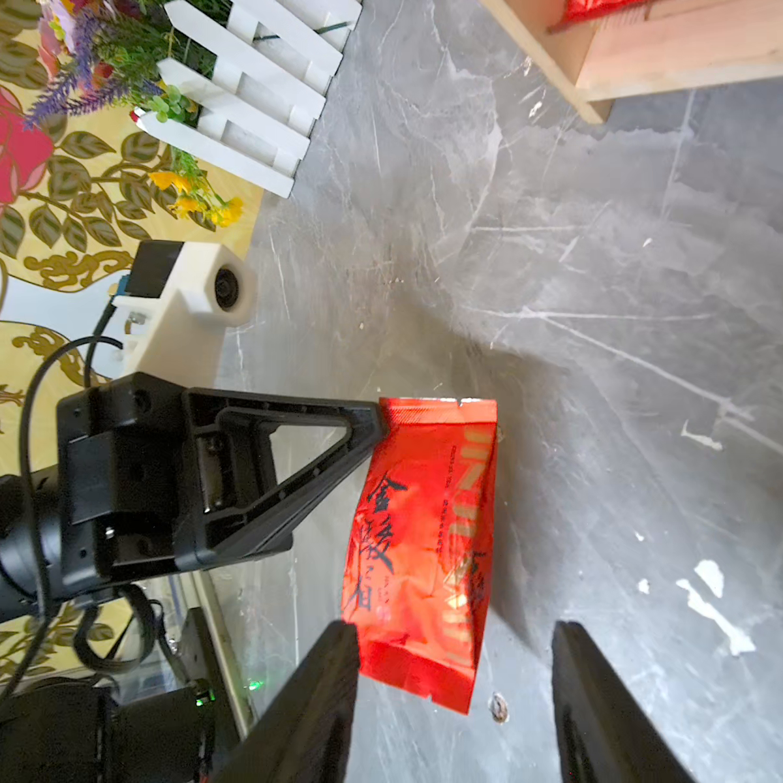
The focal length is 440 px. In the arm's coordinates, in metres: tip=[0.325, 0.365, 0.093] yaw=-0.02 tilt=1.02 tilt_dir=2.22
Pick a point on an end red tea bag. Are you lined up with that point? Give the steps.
End red tea bag: pixel (421, 536)
Going straight down, the gripper lands at: (620, 600)
Offset right in the image: about -0.050 m
Offset up in the image: about 0.019 m
Image right, in the arm's axes = (cos(yaw), sin(yaw)) = (cos(-0.02), sin(-0.02)) = (1.000, -0.020)
Image up, in the arm's axes = (-sin(yaw), cos(yaw)) = (0.020, 1.000)
Move = offset right * image right + offset up * image up = -0.050 * (1.000, -0.020) + 0.019 * (0.020, 1.000) = (-0.050, 0.020) m
New position = tip + move = (0.325, 0.365) + (-0.050, 0.020) = (0.275, 0.385) m
Distance to move = sqrt((-0.050)^2 + 0.020^2) = 0.054 m
Lined up (within 0.02 m)? 0.054 >= 0.02, so no
